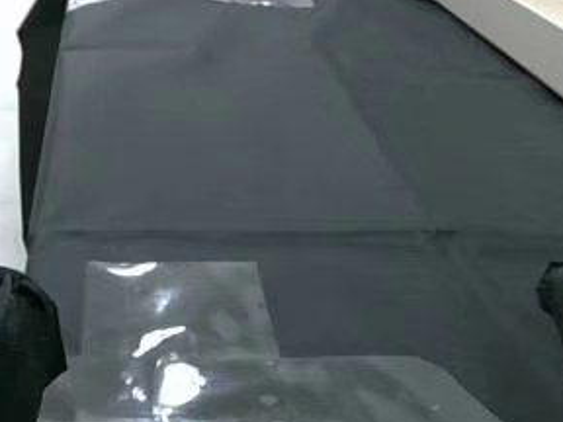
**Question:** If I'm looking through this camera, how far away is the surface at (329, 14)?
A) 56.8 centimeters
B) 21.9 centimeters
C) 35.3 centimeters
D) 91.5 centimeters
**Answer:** A

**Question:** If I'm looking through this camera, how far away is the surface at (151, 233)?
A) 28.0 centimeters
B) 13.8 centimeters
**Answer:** A

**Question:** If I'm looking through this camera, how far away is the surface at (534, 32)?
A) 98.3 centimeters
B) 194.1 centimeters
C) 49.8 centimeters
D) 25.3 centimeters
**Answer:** C

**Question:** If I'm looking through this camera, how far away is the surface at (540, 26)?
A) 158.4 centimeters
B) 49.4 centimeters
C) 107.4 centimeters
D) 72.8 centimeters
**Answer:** B

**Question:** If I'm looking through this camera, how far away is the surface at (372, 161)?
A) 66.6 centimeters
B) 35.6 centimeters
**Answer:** B

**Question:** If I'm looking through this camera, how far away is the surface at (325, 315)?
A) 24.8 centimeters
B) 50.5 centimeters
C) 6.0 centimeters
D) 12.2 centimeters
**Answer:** A

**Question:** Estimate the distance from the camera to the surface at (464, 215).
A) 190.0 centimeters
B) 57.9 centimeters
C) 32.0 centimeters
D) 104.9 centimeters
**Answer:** C

